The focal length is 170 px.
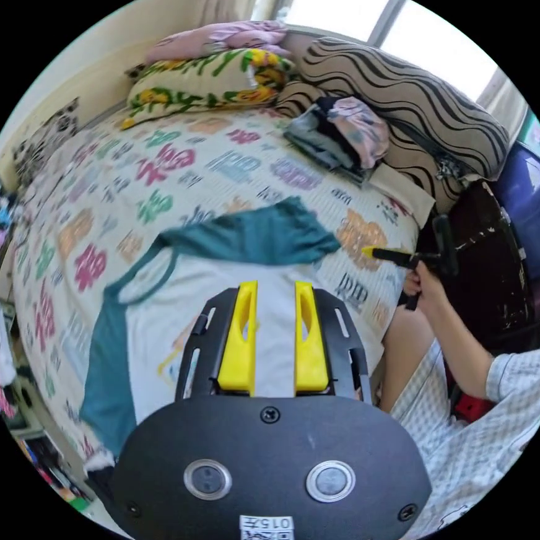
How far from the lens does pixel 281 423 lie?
0.040 metres

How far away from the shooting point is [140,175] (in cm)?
37.2

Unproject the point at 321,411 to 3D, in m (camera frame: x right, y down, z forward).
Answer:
(0.016, 0.045, 0.042)

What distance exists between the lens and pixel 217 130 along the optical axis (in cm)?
47.9

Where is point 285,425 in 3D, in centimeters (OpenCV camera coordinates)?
(0.4, 4.7, 3.9)

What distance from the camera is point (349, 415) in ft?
0.131

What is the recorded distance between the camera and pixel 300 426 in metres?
0.039

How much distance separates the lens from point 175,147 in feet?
1.372

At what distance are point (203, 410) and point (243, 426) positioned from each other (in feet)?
0.047

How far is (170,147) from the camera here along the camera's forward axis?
1.354ft

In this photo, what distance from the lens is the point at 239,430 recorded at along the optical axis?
0.125ft

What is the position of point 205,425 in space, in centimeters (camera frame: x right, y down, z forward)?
(-2.1, 4.8, 3.8)

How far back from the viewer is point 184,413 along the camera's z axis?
0.041 meters
